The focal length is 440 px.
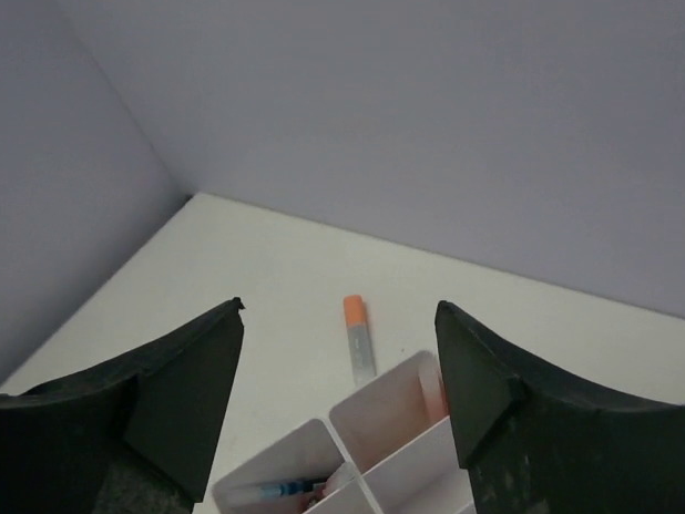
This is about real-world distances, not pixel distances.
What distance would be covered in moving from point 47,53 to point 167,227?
0.973 feet

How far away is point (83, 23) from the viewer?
23.52 inches

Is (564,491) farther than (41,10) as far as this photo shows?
No

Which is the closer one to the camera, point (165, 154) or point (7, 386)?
point (7, 386)

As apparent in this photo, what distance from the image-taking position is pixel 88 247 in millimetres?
715

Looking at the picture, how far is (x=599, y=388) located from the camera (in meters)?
0.077

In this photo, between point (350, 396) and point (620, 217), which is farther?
point (620, 217)

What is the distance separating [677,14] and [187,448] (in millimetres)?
355

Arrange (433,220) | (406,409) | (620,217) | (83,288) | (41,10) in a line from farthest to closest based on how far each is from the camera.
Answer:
(83,288)
(41,10)
(433,220)
(620,217)
(406,409)

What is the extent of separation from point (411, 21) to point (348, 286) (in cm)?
32.5

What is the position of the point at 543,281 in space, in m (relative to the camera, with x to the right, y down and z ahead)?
(0.240, 0.030, 0.510)

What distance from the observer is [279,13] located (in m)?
0.418

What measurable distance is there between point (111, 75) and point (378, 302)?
52.8cm

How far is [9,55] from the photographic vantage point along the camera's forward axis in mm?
572

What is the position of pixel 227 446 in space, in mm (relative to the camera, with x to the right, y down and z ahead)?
(-124, 206, 472)

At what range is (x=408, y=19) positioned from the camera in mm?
356

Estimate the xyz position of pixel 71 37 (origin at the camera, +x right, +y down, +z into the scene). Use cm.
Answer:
(-38.7, -31.4, 62.4)

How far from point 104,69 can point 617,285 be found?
752 mm

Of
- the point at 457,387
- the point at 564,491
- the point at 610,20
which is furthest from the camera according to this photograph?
the point at 610,20

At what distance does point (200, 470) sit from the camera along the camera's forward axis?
11.3 cm

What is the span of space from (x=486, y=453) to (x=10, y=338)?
76.6cm

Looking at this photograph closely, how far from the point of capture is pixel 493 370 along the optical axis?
0.087 meters

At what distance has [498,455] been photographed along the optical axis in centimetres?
8.5
